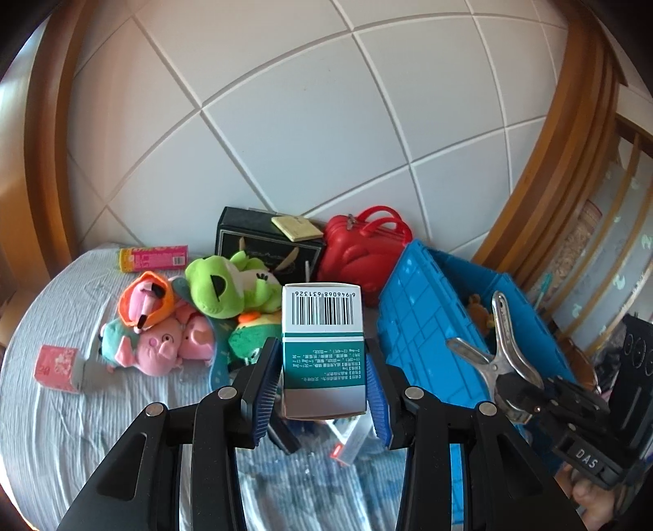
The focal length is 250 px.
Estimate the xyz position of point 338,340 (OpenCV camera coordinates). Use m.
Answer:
(0.007, 0.026, 0.104)

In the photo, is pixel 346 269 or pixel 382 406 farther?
pixel 346 269

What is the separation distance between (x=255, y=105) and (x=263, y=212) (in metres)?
0.298

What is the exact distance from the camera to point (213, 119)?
49.4 centimetres

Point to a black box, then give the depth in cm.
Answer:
[260, 241], 60.4 cm

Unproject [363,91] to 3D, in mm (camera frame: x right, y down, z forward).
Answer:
(106, -479, 508)

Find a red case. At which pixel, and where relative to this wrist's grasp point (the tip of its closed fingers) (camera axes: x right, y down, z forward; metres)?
(363, 257), offset (0.108, -0.090, 0.518)

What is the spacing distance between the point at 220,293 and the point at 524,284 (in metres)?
1.280

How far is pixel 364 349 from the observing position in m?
0.105

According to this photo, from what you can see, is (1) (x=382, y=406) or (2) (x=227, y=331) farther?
(2) (x=227, y=331)

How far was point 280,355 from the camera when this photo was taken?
4.25 inches

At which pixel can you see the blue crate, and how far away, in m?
(432, 326), 0.425 m

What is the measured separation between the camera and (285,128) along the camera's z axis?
0.552 m

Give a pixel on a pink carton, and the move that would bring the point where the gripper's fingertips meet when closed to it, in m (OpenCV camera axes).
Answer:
(153, 257), offset (-0.458, -0.093, 0.444)

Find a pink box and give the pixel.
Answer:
(56, 367)

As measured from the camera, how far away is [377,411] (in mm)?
81

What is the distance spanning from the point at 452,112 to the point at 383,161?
28.4 cm

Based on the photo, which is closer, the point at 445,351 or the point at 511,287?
the point at 445,351

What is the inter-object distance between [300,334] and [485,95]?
900 mm

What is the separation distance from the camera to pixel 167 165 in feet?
1.777

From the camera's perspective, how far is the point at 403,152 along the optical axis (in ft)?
2.088

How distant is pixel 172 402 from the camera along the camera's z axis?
1.260 ft
